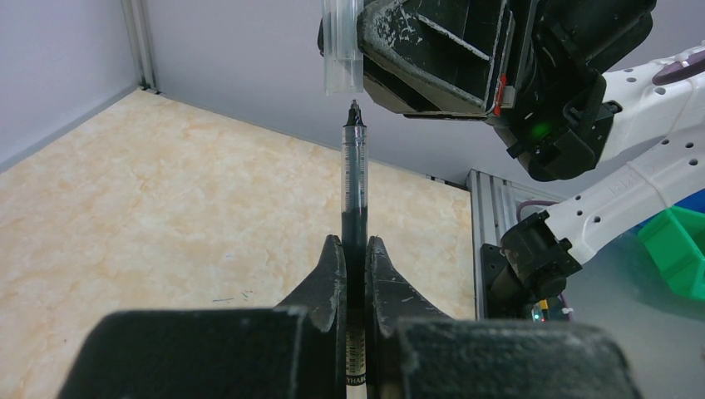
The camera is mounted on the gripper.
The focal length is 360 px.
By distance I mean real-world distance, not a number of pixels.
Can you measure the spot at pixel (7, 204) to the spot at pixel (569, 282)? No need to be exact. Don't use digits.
Eight hundred thirty-eight millimetres.
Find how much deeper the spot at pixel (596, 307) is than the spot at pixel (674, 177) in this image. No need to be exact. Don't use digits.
One hundred ninety-eight millimetres.
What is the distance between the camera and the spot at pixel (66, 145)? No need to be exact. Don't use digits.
Five hundred seventy millimetres.
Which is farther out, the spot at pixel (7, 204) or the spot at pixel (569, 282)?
The spot at pixel (569, 282).
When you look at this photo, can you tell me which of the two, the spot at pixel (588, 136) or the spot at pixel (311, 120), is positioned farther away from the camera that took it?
The spot at pixel (311, 120).
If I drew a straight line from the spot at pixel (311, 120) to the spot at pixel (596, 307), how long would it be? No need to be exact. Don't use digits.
Six hundred twenty millimetres.
